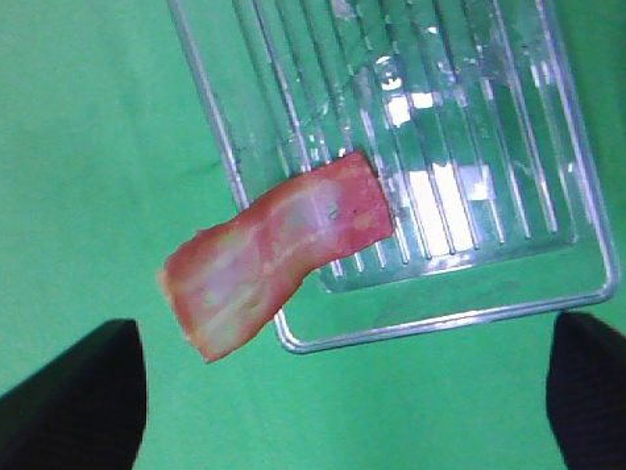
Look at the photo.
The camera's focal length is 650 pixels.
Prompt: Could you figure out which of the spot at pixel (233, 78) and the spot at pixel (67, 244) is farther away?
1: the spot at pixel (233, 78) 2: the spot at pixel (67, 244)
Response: 2: the spot at pixel (67, 244)

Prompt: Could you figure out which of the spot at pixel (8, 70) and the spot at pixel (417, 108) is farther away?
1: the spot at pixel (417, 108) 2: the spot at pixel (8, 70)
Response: 2: the spot at pixel (8, 70)

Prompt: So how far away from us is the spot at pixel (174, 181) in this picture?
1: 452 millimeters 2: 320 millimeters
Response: 2: 320 millimeters

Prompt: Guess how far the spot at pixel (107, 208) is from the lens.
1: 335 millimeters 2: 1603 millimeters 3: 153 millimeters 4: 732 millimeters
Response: 1: 335 millimeters

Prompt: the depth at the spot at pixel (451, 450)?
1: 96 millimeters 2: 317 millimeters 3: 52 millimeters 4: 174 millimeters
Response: 2: 317 millimeters

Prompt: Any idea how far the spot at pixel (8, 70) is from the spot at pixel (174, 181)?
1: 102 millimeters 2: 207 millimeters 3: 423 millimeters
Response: 1: 102 millimeters

